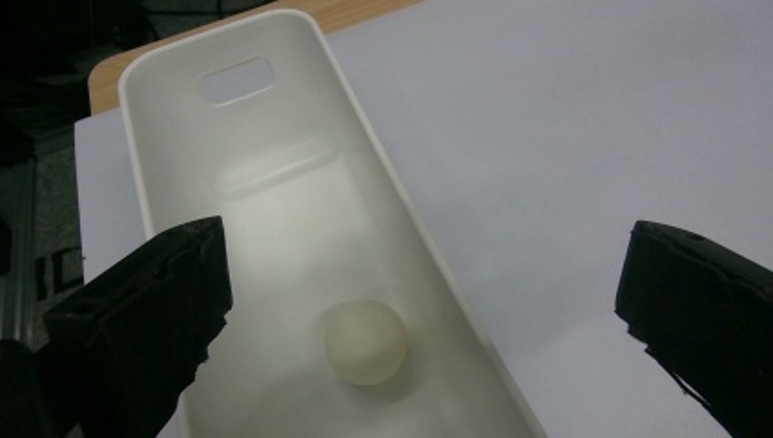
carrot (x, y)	Not in the image
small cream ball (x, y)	(365, 340)
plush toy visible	No
